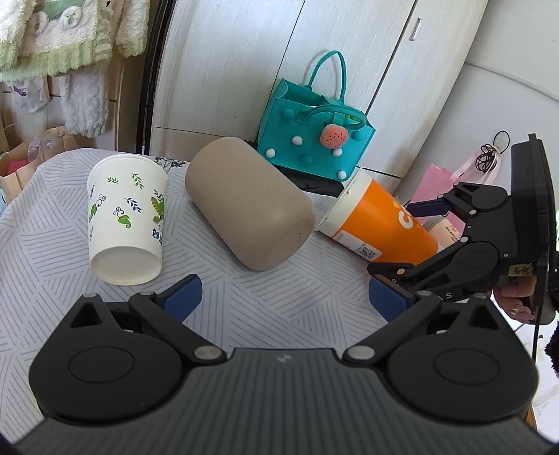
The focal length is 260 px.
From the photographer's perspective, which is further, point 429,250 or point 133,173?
point 429,250

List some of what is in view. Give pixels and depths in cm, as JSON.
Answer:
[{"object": "clothes rack", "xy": [150, 70], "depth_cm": 64.1}, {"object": "pink cup", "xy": [446, 230], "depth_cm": 29.7}, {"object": "pink bag", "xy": [439, 182], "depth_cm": 80.6}, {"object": "white leaf-print cup", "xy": [125, 220], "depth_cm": 14.2}, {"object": "beige cup", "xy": [247, 203], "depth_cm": 18.9}]

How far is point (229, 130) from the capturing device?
799 mm

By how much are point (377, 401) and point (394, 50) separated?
96.0 centimetres

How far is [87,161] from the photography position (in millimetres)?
235

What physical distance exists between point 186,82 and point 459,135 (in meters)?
1.00

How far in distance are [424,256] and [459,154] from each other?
0.84 metres

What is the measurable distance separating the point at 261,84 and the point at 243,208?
2.160 feet

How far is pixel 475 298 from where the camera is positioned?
0.252 ft

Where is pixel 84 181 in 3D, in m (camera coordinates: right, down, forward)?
(-0.209, -0.036, 0.214)

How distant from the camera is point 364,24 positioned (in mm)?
625

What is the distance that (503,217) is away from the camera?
6.50 inches

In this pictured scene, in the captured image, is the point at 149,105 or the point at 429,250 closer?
the point at 429,250

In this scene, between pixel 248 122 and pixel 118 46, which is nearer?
pixel 118 46

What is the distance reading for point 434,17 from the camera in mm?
606

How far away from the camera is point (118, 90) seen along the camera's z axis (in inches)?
27.82

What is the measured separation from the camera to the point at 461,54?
2.338 ft

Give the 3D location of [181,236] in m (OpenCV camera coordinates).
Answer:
(-0.087, 0.018, 0.214)
